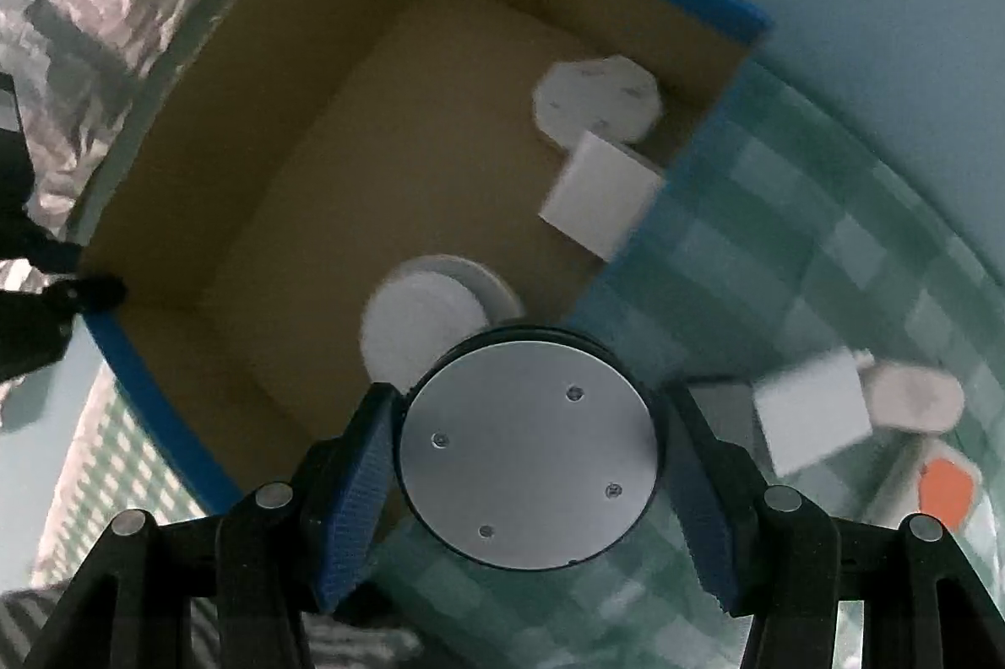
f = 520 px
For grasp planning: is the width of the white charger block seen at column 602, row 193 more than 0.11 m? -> No
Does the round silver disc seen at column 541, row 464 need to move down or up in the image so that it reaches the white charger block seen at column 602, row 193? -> Up
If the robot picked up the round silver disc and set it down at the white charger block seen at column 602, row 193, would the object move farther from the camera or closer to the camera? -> Farther
